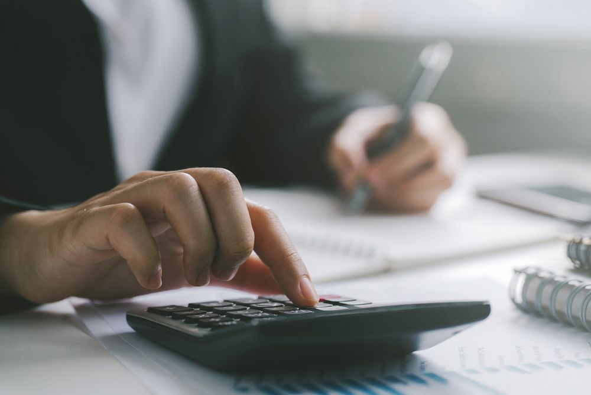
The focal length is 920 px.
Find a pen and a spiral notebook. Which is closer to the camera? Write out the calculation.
Pen: at (411, 98), depth ≈ 66.7 cm
Spiral notebook: at (398, 233), depth ≈ 56.5 cm
Compare the depths: 56.5 < 66.7
Closer: spiral notebook
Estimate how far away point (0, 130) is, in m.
0.586
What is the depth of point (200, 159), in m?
0.809
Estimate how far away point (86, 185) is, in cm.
66.6
